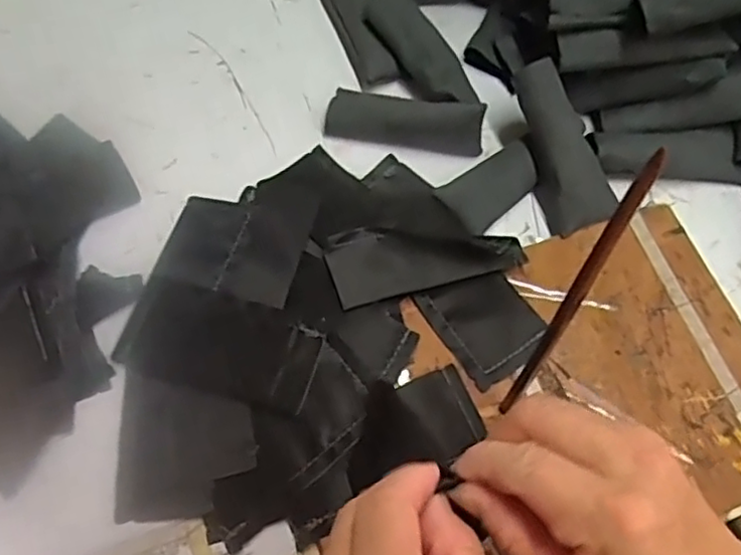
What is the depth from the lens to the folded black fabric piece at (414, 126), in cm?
45.2
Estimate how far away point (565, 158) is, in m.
0.413
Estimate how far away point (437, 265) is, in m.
0.397
